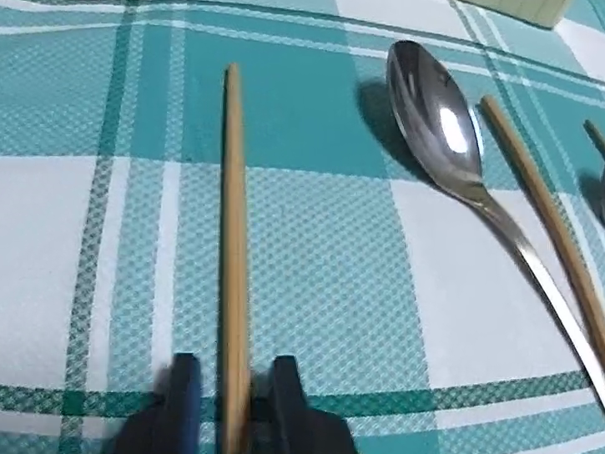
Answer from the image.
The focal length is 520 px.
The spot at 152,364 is 0.0 cm above the tabletop.
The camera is 12.7 cm above the tabletop.
